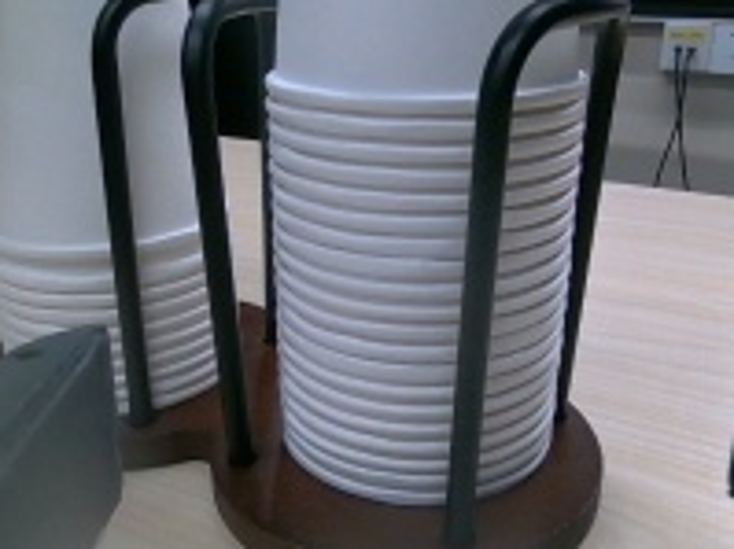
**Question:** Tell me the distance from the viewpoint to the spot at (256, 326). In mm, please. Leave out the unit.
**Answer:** 300

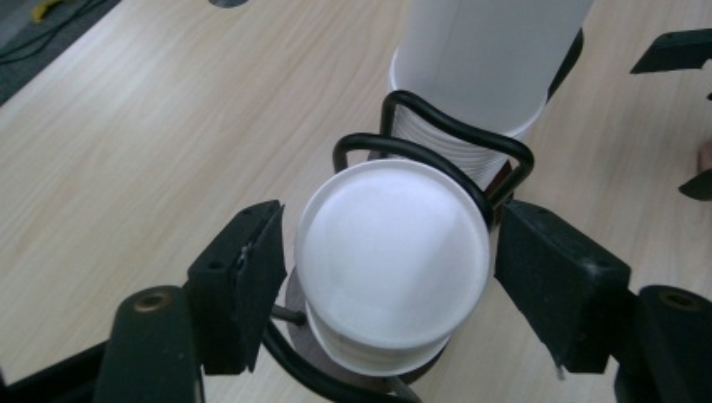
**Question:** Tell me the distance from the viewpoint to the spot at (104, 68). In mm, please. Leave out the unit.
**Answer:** 321

